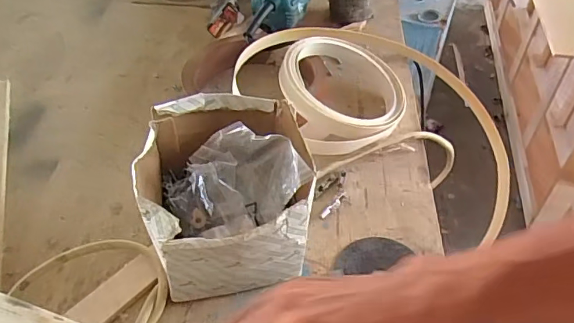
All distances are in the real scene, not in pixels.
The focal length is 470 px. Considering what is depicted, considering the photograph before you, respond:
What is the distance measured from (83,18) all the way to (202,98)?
49.3 cm

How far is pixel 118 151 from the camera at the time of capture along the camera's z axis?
1.875 ft

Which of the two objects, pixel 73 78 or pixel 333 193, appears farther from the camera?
pixel 73 78

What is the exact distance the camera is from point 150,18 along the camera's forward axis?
79.3 cm

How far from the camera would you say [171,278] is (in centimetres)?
38.9

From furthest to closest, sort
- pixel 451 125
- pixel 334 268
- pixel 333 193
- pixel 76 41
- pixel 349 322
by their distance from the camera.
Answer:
pixel 451 125 → pixel 76 41 → pixel 333 193 → pixel 334 268 → pixel 349 322

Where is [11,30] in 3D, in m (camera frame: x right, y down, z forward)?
(-0.445, -0.212, 0.759)

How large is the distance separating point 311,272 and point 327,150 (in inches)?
5.82

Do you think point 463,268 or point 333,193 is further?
point 333,193

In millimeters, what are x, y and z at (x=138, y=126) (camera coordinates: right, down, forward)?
(-191, -45, 604)

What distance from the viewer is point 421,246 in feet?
1.566

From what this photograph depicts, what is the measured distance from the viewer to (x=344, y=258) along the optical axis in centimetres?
46.5

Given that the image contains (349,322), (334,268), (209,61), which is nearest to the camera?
(349,322)

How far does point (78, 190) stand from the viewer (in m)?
0.524

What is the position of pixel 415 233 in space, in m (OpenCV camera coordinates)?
(0.133, 0.075, 0.486)

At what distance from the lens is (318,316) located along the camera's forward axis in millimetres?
258

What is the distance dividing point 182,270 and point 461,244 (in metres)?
1.242

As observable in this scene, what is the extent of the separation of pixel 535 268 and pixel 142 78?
22.14 inches

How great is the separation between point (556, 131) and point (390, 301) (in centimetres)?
176.3

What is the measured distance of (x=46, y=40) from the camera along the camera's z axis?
745 mm

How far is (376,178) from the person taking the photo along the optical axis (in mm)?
540

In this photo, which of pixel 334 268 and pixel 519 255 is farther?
pixel 334 268

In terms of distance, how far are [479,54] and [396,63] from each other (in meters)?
1.595
